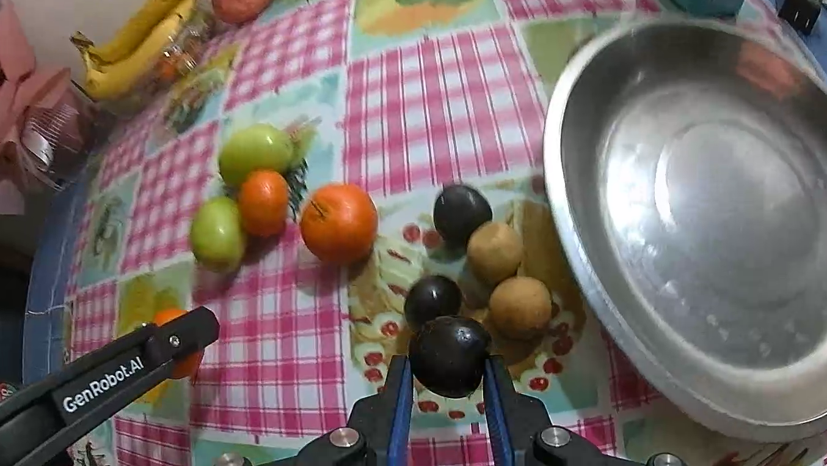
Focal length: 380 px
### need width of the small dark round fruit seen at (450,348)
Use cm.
2.5 cm

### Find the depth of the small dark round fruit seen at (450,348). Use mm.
112 mm

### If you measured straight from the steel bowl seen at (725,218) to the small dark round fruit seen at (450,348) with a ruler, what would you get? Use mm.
159 mm

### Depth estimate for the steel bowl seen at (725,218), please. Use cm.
15.4 cm

